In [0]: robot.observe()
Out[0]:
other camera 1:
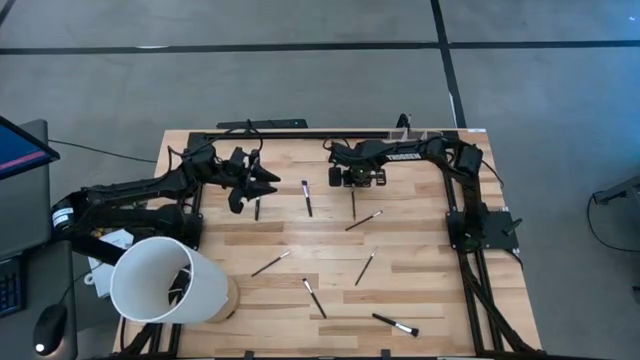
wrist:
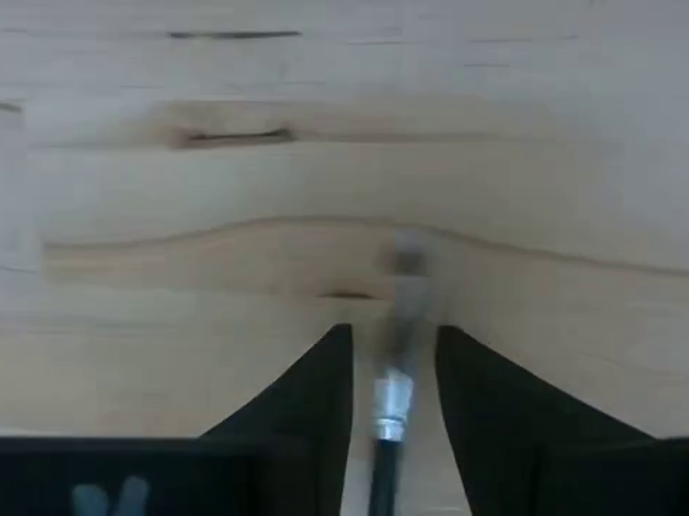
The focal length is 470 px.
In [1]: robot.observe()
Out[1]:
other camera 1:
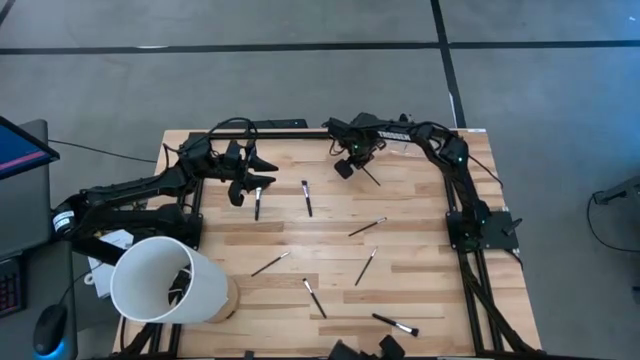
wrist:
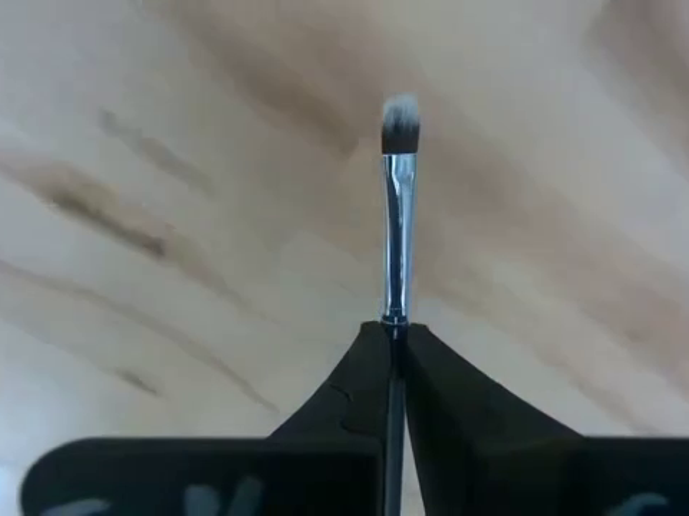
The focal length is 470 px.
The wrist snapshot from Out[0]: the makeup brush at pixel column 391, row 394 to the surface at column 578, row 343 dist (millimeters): 44
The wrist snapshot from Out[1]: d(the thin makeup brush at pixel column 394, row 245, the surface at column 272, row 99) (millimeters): 44
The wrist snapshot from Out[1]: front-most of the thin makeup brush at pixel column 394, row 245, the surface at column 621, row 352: thin makeup brush at pixel column 394, row 245
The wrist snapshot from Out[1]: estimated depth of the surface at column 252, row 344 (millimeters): 122
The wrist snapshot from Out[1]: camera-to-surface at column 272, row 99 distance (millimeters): 101
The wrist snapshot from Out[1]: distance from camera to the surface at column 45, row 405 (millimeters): 123
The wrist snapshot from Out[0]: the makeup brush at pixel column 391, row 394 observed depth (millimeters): 111
